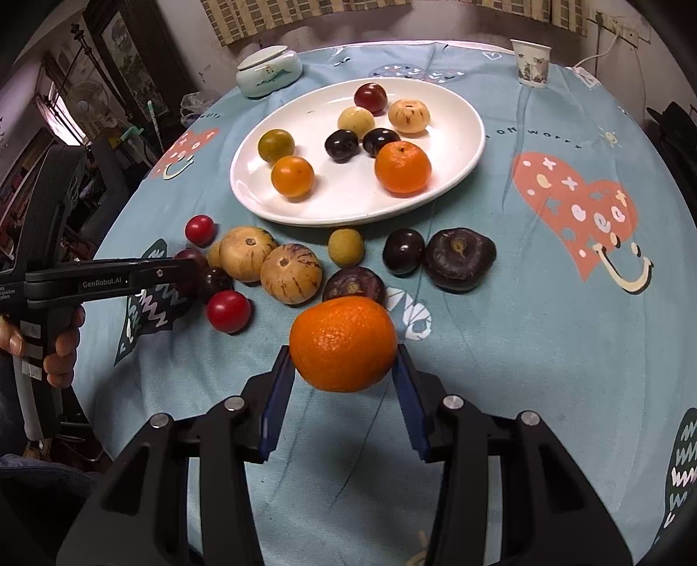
The range from the camera to the orange located at [342, 342] is 9.8 cm.
Between the white plate and the dark purple fruit located at [354, 280], the nearer to the camera turns out to be the dark purple fruit.
The orange located at [342, 342] measures 4.4 cm across.
